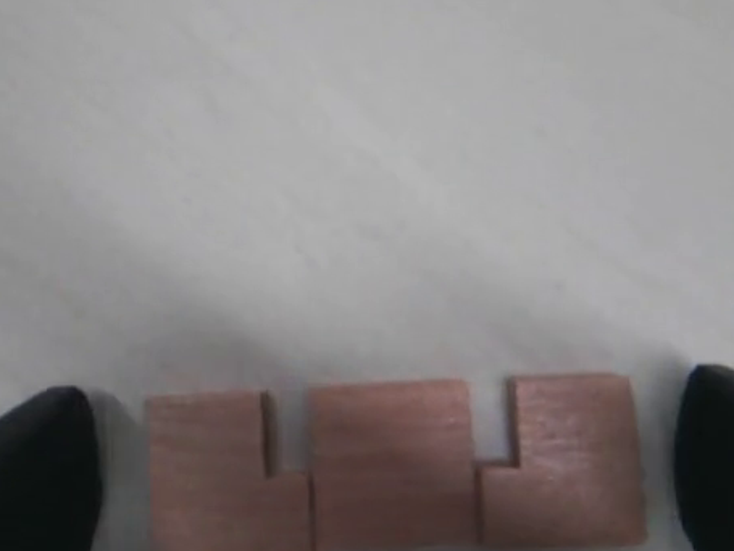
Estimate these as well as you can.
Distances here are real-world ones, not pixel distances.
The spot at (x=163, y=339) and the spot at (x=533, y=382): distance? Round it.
Approx. 6 cm.

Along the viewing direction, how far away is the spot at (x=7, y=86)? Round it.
Approx. 13 cm.

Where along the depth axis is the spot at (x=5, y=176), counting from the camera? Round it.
Approx. 13 cm.

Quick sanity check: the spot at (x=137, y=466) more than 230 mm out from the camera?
No.

